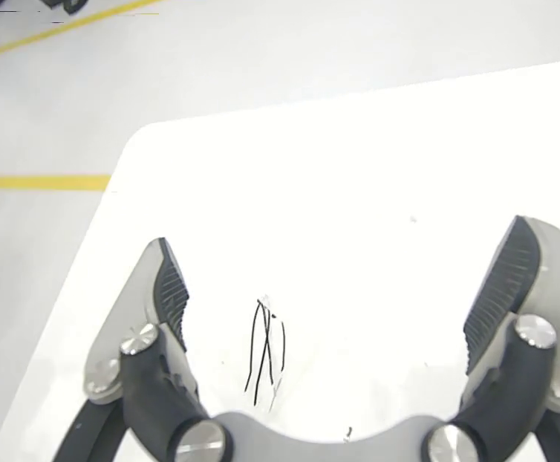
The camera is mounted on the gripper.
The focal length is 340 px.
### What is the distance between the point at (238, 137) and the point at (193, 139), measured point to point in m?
0.093 m

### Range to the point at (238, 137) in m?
0.499 m

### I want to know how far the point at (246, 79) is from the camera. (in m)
1.648 m

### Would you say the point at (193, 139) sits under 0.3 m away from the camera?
No

